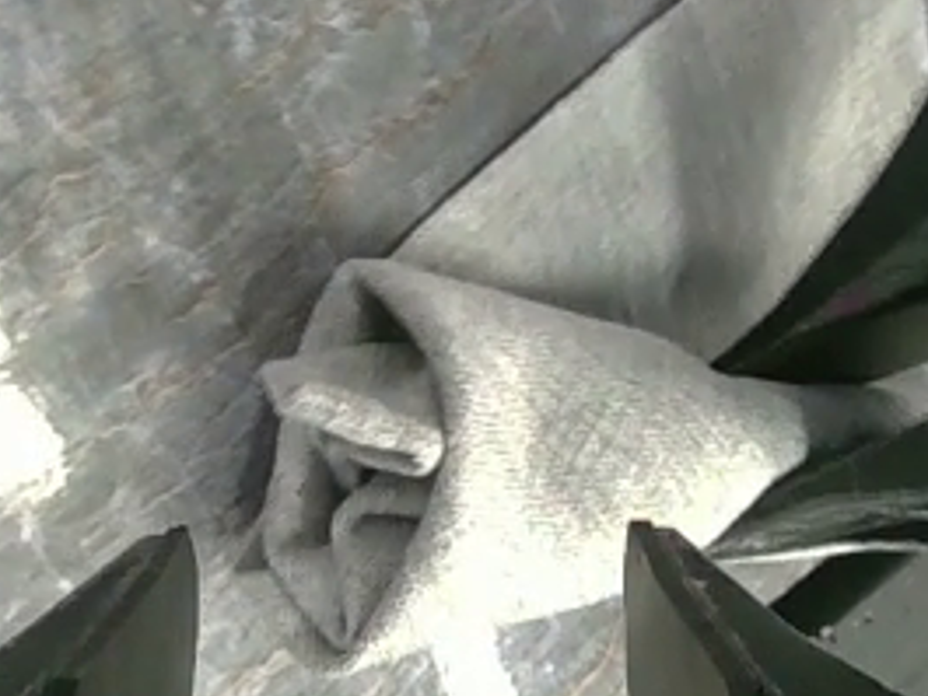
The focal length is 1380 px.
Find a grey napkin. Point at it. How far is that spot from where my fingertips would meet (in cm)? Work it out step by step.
Where the fingertips would meet: pixel (407, 562), depth ≈ 14.9 cm
Grey napkin: pixel (499, 393), depth ≈ 20.1 cm
Forward = object depth - fingertip depth = 20.1 - 14.9 = 5.2 cm
Right of the fingertips ≈ 1.3 cm
Down from the fingertips ≈ -1.8 cm
Total distance = √(forward² + right² + down²) = √(5.2² + 1.3² + (-1.8)²) = 5.7 cm
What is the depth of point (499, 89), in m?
0.23
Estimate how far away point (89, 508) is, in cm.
19.9
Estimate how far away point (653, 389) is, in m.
0.22
